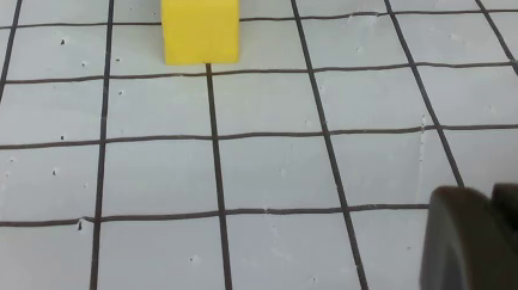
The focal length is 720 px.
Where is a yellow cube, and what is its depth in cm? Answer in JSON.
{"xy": [201, 11], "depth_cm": 35.1}
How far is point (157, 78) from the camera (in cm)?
36.5
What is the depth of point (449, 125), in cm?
33.7
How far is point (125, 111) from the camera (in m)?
0.348
